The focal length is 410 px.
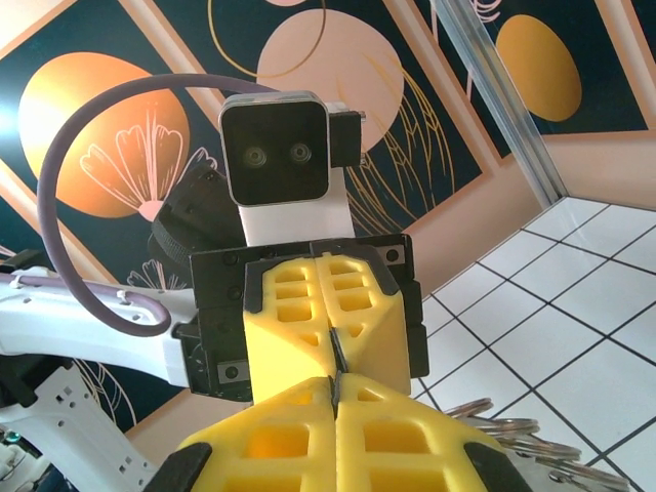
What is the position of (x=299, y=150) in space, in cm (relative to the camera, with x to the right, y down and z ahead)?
(-1.2, -4.2, 16.8)

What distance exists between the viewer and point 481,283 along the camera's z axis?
2.191 feet

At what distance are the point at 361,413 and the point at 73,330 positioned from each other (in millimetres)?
305

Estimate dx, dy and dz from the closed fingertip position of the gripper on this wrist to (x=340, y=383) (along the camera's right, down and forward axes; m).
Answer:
(0.001, -0.006, -0.009)

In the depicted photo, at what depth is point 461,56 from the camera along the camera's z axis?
699 mm

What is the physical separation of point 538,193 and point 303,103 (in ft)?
2.443

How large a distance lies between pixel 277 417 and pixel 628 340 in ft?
1.588

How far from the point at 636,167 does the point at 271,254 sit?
0.618 metres

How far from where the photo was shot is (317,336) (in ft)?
0.360

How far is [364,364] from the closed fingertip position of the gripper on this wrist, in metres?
0.014

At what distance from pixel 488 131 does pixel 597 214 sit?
0.770 feet

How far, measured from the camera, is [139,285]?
722mm

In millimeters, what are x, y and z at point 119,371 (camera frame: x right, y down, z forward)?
(-392, 228, 756)

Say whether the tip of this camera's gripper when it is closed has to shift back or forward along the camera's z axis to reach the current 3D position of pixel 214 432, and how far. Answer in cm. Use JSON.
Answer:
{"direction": "back", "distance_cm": 2.7}

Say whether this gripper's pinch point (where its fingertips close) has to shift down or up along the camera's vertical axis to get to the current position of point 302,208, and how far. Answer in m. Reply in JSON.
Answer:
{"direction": "up", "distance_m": 0.053}

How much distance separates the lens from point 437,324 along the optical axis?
65.4cm

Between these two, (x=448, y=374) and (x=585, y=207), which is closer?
(x=448, y=374)

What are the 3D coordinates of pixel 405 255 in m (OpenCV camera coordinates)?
(0.037, 0.003, 0.193)

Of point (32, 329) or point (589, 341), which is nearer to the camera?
point (32, 329)

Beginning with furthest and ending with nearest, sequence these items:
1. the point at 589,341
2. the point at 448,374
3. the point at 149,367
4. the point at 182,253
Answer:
the point at 448,374, the point at 589,341, the point at 149,367, the point at 182,253

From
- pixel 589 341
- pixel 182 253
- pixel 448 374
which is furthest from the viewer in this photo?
pixel 448 374

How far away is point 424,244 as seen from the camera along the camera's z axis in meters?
0.779

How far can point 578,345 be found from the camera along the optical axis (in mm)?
456

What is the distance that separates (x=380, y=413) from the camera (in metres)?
0.072

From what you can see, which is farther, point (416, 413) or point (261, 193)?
point (261, 193)

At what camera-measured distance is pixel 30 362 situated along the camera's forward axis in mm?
373

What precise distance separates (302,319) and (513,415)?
0.408 meters
